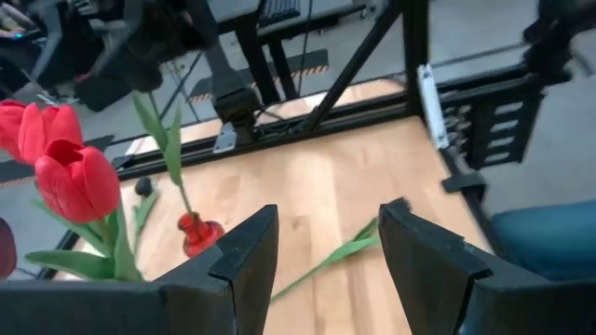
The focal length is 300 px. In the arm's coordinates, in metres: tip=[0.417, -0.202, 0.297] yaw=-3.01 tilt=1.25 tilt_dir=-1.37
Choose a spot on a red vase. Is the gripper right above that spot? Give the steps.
Red vase: at (203, 232)
Going straight down, the gripper lands: below the image
Offset right in the image ≈ -0.183 m
Offset up in the image ≈ 0.186 m
Image right, in the arm's axes = (cos(yaw), sin(yaw)) = (cos(-3.01), sin(-3.01)) = (-0.991, -0.131)
Image up, in the arm's axes = (-sin(yaw), cos(yaw)) = (0.131, -0.991)
Move = offset right × image right + offset up × image up = -0.183 × (-0.991, -0.131) + 0.186 × (0.131, -0.991) = (0.206, -0.160) m
Target = tip + move = (0.417, -0.202) + (0.206, -0.160) = (0.623, -0.362) m
Distance to move = √(0.206² + (-0.160)²) = 0.261 m
Lined up (within 0.02 m)? 0.261 ≥ 0.02, so no
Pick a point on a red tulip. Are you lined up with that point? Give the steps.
Red tulip: at (50, 125)
Going straight down, the gripper lands: below the image
Offset right in the image ≈ -0.174 m
Offset up in the image ≈ 0.100 m
Image right, in the arm's axes = (cos(yaw), sin(yaw)) = (cos(-3.01), sin(-3.01)) = (-0.991, -0.131)
Image up, in the arm's axes = (-sin(yaw), cos(yaw)) = (0.131, -0.991)
Move = offset right × image right + offset up × image up = -0.174 × (-0.991, -0.131) + 0.100 × (0.131, -0.991) = (0.186, -0.076) m
Target = tip + move = (0.417, -0.202) + (0.186, -0.076) = (0.603, -0.278) m
Distance to move = √(0.186² + (-0.076)²) = 0.201 m
Lined up (within 0.02 m)? 0.201 ≥ 0.02, so no
